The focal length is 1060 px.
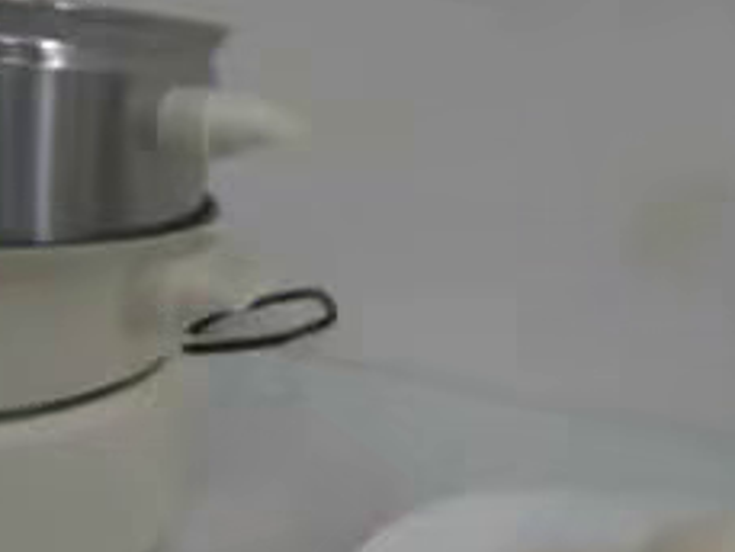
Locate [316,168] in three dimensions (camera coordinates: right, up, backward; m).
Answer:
(-0.036, 0.072, -0.736)

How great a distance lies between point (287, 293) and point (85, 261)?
43.1cm

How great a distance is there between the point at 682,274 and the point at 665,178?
6.2 centimetres

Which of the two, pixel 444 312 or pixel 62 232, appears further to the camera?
pixel 444 312

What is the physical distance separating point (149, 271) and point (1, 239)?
0.060 m

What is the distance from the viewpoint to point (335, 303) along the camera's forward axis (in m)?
0.741

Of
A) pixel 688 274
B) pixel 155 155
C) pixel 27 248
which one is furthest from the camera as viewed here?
pixel 688 274

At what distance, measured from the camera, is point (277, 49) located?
2.423 ft

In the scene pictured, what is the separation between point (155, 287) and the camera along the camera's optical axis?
351mm

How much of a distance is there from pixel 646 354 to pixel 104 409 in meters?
0.441

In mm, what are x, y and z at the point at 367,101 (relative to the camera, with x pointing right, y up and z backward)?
(-1, 115, -725)

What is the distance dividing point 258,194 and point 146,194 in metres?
0.416

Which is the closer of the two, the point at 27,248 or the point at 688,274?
the point at 27,248

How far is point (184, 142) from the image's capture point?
13.46 inches

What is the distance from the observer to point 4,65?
0.284 m

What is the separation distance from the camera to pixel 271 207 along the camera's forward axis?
0.745 meters

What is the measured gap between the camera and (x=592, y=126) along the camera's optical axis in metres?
0.693

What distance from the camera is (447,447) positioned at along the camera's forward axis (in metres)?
0.643

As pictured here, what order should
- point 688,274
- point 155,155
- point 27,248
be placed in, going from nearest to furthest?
point 27,248 → point 155,155 → point 688,274

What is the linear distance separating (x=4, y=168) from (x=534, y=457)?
18.07 inches

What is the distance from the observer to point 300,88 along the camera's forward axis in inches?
28.95

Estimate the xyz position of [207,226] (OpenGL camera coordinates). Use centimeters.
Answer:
(-5.6, 1.7, -36.7)
